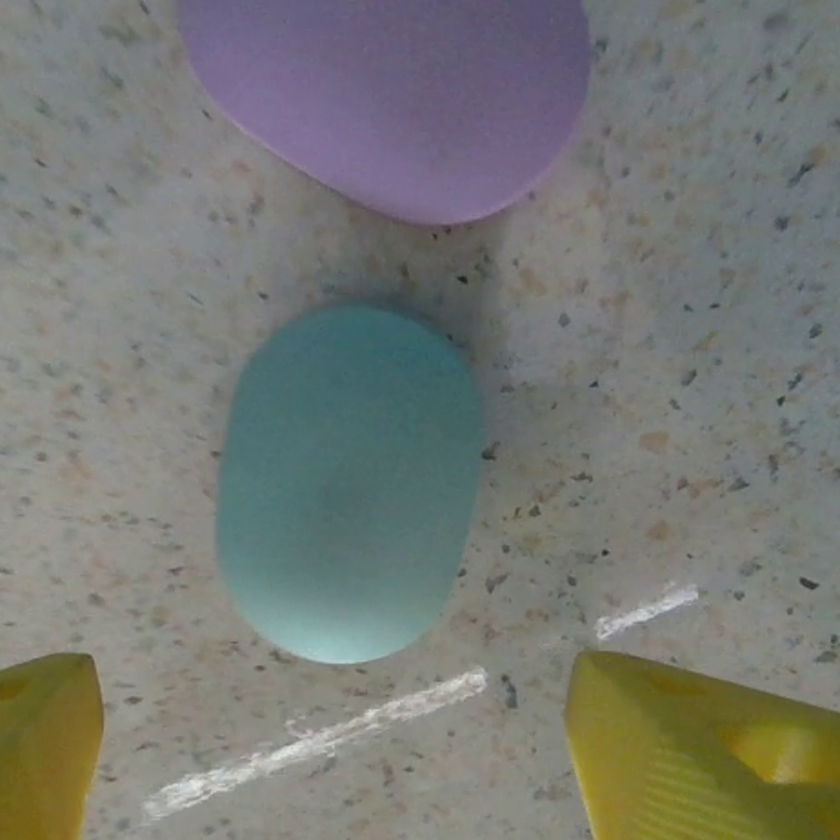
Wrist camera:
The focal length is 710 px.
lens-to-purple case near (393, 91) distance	95 millimeters
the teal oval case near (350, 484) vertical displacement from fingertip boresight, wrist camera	16 millimeters up
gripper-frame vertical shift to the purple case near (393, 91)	70 millimeters up
